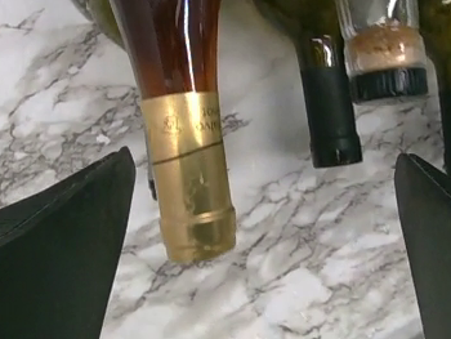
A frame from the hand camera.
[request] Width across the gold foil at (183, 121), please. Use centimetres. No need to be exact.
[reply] 3 centimetres
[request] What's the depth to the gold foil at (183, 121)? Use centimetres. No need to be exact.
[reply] 19 centimetres
